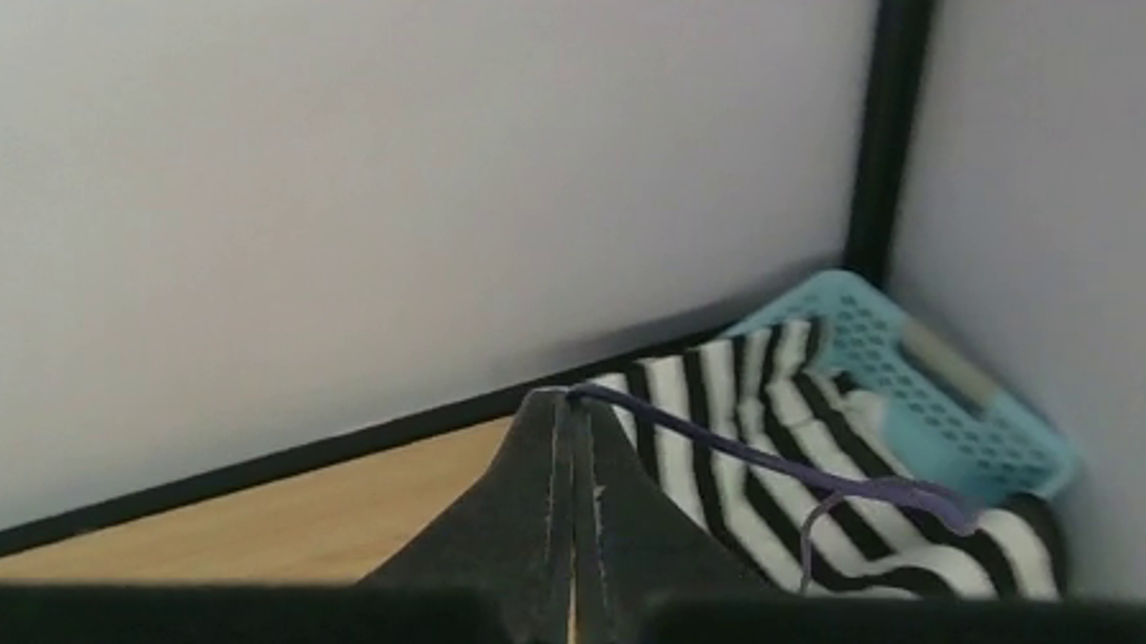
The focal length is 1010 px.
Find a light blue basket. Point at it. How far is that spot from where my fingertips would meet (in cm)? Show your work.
Where the fingertips would meet: at (564, 419), depth ≈ 14.9 cm
Light blue basket: at (957, 430), depth ≈ 66.2 cm
Ahead = object depth - fingertip depth = 66.2 - 14.9 = 51.3 cm
Right of the fingertips ≈ 24.0 cm
Down from the fingertips ≈ 7.0 cm
Straight-line distance = √(ahead² + right² + down²) = √(51.3² + 24.0² + 7.0²) = 57.1 cm
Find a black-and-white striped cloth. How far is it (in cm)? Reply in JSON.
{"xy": [753, 387], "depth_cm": 69.1}
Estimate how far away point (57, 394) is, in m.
0.664
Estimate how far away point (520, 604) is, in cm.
7.3
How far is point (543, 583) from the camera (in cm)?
7.8
